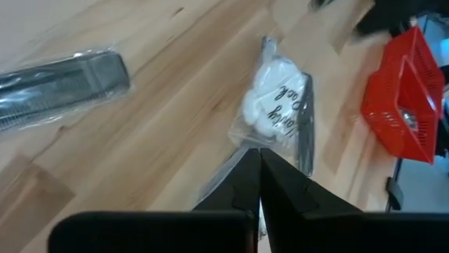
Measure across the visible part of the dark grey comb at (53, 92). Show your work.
Actual size: about 3.3 cm
Edges: (46, 63), (60, 114)
Apparent size = sqrt((60 - 46)^2 + (114 - 63)^2) = 53 px
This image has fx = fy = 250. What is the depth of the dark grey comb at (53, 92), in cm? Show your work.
Depth = focal length * actual size / apparent size = 250 * 3.3 / 53 = 15.6 cm
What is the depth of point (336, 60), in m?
0.378
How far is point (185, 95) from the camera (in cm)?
21.7
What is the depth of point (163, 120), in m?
0.201
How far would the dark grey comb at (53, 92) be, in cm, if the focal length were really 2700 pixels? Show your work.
Depth = focal length * actual size / apparent size = 2700 * 3.3 / 53 = 168.1 cm
